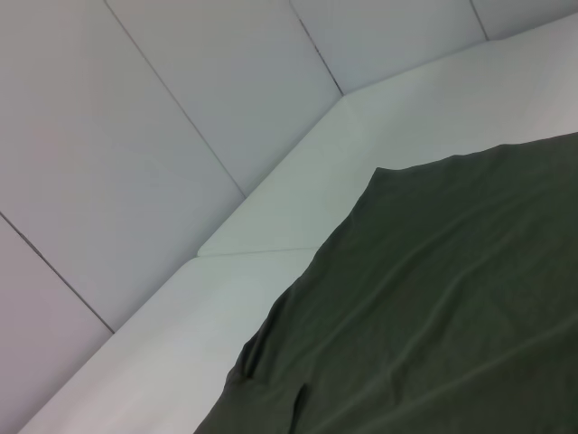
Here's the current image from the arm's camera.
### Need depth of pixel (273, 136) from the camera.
Roughly 49.1 inches.

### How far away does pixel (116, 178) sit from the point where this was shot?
Roughly 39.9 inches.

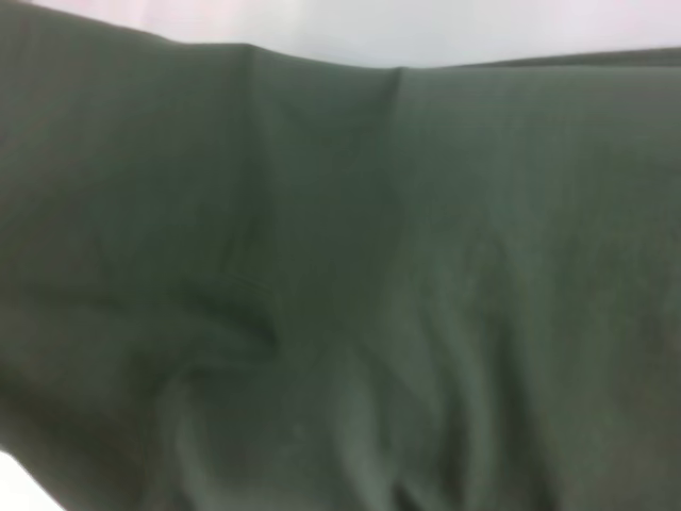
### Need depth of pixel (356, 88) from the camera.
Roughly 10.1 inches.

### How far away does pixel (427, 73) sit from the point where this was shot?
Roughly 9.2 inches.

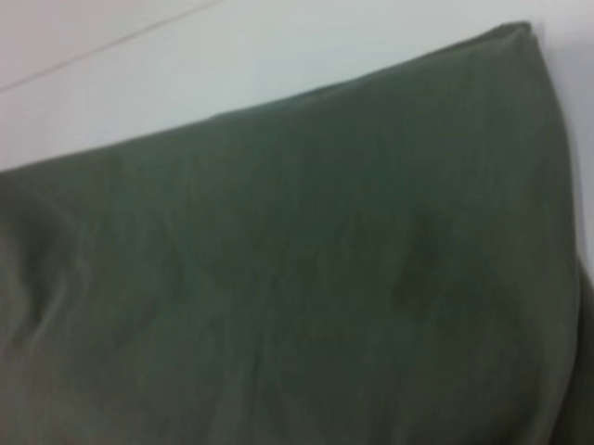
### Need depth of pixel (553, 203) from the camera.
Roughly 8.7 inches.

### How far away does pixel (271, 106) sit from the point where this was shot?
Roughly 12.4 inches.

